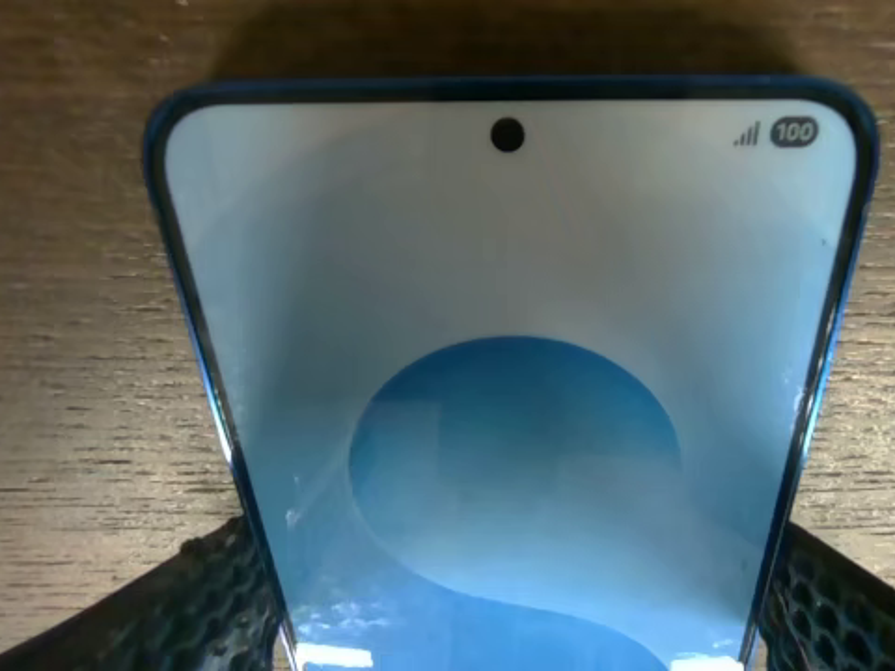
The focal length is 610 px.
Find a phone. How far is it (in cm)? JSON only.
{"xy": [513, 269], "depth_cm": 6.5}
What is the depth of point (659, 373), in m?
0.070
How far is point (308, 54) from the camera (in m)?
0.068
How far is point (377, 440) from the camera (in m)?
0.074
